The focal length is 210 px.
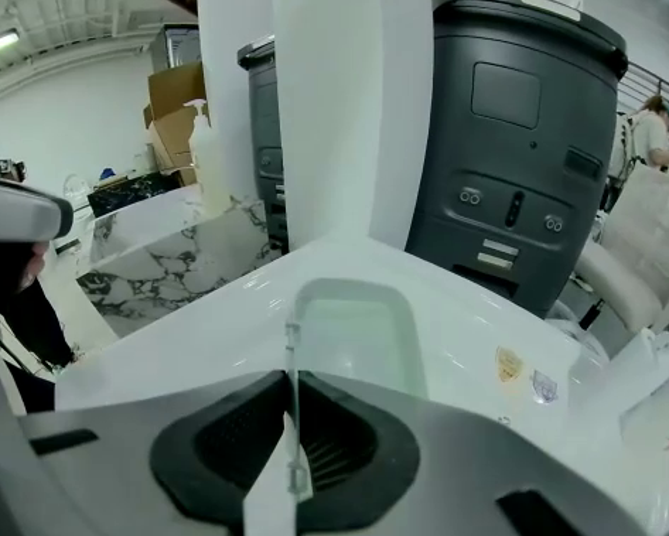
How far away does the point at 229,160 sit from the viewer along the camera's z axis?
3.237 feet

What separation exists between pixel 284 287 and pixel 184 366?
0.500ft

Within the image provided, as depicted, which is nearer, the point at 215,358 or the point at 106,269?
the point at 215,358

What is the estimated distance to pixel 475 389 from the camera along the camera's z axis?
189 mm

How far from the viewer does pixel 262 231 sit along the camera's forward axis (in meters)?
0.553

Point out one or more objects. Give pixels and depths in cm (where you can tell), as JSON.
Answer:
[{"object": "thin clear strip", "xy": [292, 345]}, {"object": "sink", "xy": [197, 324], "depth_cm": 20.3}]

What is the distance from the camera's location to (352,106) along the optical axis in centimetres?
27.1

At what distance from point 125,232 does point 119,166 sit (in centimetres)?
145.0

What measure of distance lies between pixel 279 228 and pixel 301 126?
2.246ft

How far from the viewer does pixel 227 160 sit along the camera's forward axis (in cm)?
97.2

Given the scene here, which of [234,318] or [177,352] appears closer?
[177,352]

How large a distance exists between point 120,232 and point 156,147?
2.682 feet

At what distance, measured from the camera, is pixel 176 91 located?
0.709 meters

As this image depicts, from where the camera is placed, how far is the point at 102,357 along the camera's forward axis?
5.42 inches

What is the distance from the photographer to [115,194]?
0.695m

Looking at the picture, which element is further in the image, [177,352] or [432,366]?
[432,366]

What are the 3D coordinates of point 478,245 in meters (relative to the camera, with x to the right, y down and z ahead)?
(0.390, -0.060, 0.538)

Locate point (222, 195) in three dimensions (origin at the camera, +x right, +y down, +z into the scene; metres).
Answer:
(-0.295, -0.198, 0.505)
